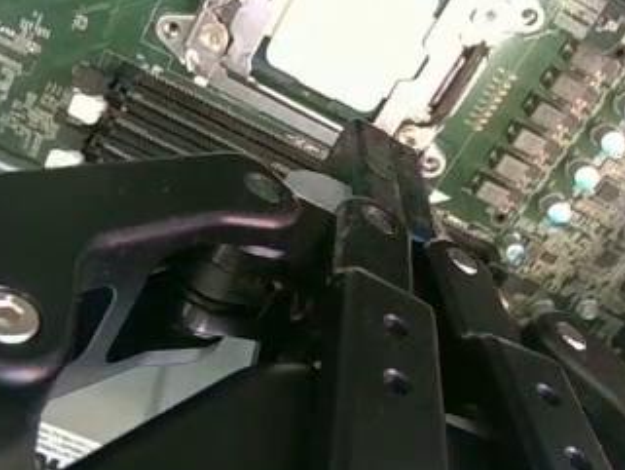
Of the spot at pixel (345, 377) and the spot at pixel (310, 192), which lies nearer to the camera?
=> the spot at pixel (345, 377)
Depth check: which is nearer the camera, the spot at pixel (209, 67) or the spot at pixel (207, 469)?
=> the spot at pixel (207, 469)
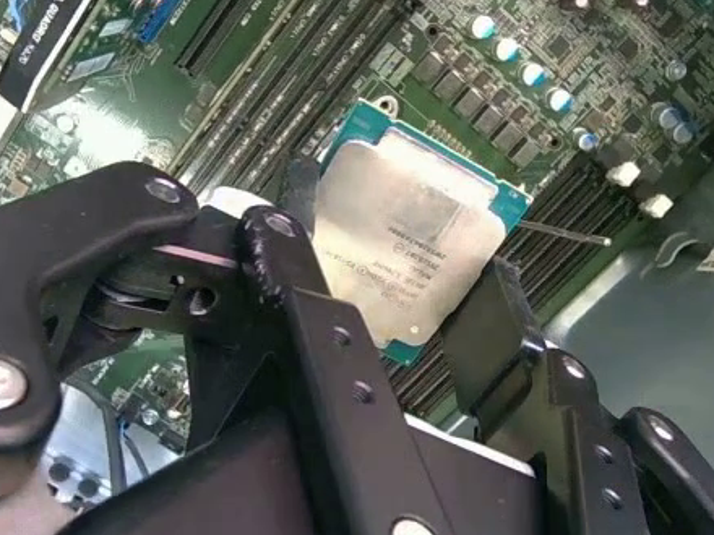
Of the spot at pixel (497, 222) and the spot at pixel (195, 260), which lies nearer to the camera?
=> the spot at pixel (195, 260)
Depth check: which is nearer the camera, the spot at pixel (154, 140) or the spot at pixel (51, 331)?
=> the spot at pixel (51, 331)
